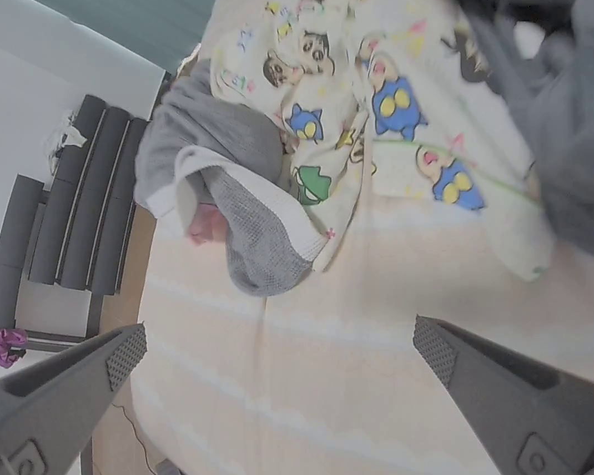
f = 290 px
I'm trying to tell which is farther from the camera, the surface at column 42, row 153 or the surface at column 343, row 256. The surface at column 42, row 153
I'm trying to tell which is farther from the camera, the surface at column 327, row 271 or the surface at column 197, row 81. The surface at column 197, row 81
I'm trying to tell which is farther from the camera, the surface at column 171, row 276 or the surface at column 305, row 132. The surface at column 171, row 276
what is distance of the surface at column 303, row 439 to the camera
[centimetres] 19.9 cm
Measure the surface at column 343, row 256 to the surface at column 305, row 132, straight line. [centimetres] 10.7 cm
how far away is the surface at column 327, row 271 from the surface at column 42, row 153
[centimetres] 215.2 cm
